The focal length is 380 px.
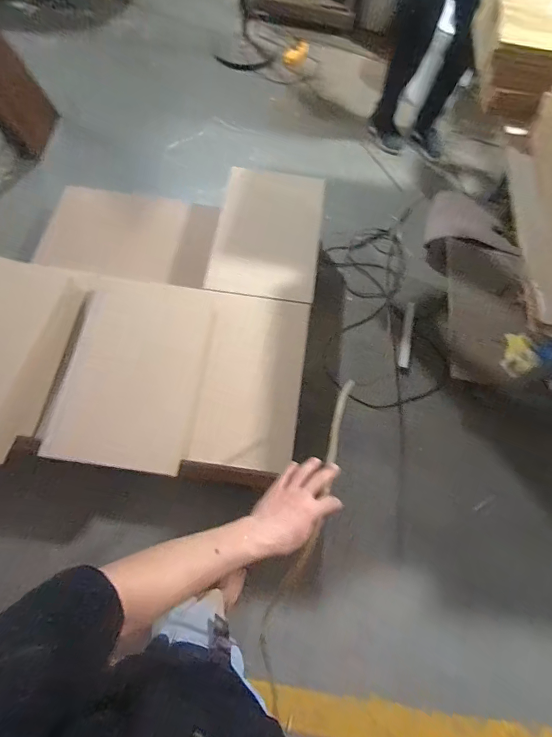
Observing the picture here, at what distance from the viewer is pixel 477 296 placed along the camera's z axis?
1573 millimetres

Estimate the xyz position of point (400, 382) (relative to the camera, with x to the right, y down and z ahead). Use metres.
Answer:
(0.518, 0.057, 1.591)

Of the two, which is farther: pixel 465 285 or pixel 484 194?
pixel 484 194

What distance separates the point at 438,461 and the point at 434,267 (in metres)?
0.856

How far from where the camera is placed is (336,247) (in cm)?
181.7

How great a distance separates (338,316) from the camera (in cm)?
167.0

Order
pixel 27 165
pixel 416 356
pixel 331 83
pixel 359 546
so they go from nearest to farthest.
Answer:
1. pixel 359 546
2. pixel 416 356
3. pixel 27 165
4. pixel 331 83

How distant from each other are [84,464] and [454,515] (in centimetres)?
144.6

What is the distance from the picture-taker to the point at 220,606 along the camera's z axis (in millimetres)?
850

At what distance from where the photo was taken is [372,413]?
1578 millimetres

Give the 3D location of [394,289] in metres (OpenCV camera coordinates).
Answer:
(0.525, -0.351, 1.698)

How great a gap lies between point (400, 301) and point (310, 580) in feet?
3.808

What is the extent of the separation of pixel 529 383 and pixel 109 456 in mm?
1553

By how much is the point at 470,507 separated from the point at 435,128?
182.9 centimetres

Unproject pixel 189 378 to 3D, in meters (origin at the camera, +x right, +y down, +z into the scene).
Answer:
(-0.270, 0.031, 1.189)

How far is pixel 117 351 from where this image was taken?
1.155 meters

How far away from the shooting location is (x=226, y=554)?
470 millimetres

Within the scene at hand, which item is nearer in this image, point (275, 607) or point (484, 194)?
point (275, 607)

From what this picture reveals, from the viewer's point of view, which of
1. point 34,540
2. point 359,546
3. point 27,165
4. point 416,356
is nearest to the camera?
point 34,540

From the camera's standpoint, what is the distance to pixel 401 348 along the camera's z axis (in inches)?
63.14

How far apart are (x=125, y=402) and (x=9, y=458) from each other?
0.370m

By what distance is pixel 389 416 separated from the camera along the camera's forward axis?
5.184ft
